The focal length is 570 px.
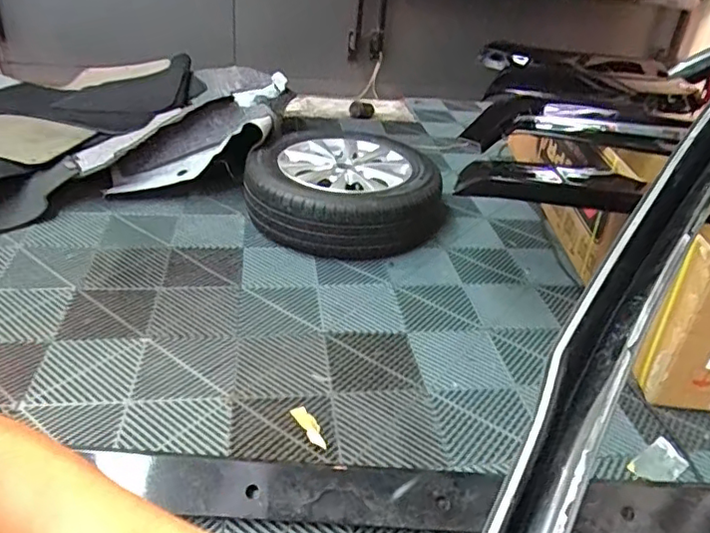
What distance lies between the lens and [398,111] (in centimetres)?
282.3

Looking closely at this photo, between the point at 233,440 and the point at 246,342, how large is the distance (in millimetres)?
266

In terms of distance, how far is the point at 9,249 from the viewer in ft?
5.000

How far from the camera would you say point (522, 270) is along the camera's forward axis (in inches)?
64.67

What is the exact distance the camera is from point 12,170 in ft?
5.790

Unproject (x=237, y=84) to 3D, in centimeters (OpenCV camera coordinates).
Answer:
(-46.1, -71.6, 224.8)

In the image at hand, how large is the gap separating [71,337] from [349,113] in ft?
6.097

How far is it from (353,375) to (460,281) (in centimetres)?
48.3

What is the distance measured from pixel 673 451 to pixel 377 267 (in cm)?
81.1

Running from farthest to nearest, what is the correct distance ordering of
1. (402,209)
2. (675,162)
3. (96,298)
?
(402,209) > (96,298) > (675,162)

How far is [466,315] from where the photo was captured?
4.646ft

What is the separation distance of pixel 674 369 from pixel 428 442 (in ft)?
1.666

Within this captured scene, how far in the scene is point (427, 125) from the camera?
281.6 centimetres

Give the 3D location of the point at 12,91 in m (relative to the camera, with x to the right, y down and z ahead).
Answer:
(-1.444, -0.738, 2.409)

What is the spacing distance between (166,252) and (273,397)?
2.163 ft

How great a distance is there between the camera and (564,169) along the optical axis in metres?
1.475

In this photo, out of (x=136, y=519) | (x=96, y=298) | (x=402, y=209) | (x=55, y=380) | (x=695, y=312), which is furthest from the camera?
(x=402, y=209)

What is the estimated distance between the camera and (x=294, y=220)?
153.1 cm

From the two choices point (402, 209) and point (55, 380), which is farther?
point (402, 209)

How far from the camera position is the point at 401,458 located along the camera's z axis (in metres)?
1.058

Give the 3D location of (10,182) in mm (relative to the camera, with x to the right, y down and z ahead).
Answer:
(-1084, -265, 1798)

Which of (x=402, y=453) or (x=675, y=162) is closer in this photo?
(x=675, y=162)

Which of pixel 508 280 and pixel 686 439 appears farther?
pixel 508 280
